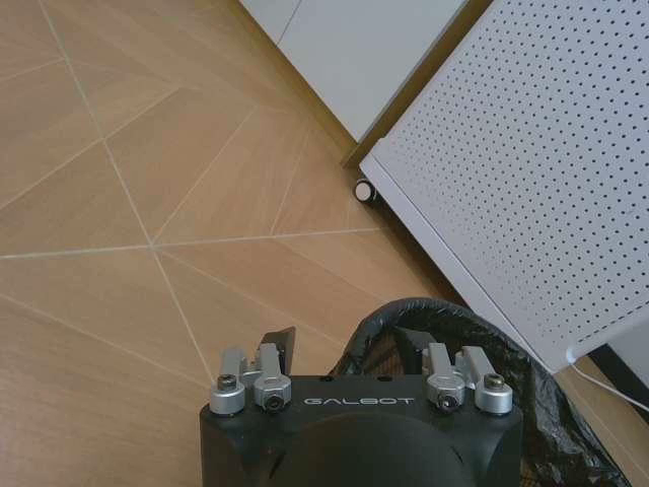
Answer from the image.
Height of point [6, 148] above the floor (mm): 0
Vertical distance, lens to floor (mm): 400
